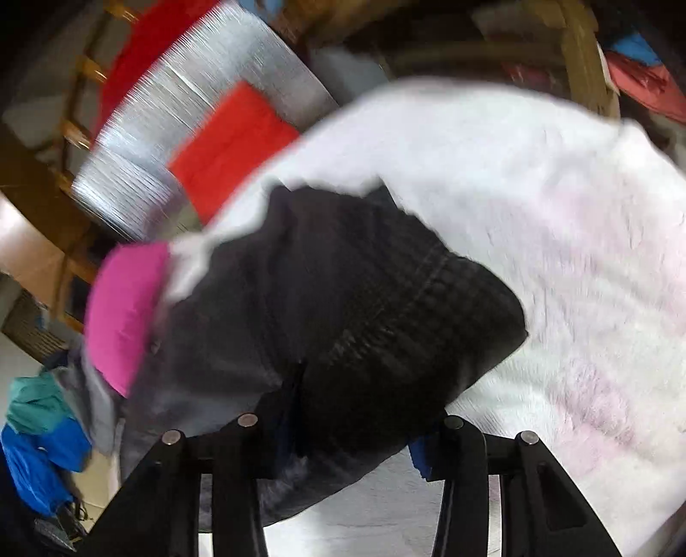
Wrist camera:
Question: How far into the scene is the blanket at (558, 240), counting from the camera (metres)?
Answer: 0.116 metres

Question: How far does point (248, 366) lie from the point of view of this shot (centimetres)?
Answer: 14.0 centimetres

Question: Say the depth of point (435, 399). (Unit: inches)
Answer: 3.6 inches

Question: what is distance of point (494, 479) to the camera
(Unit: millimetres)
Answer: 87 millimetres

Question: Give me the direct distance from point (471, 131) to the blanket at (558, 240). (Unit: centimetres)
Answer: 16.0 centimetres

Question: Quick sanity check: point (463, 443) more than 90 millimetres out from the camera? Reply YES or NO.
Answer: NO

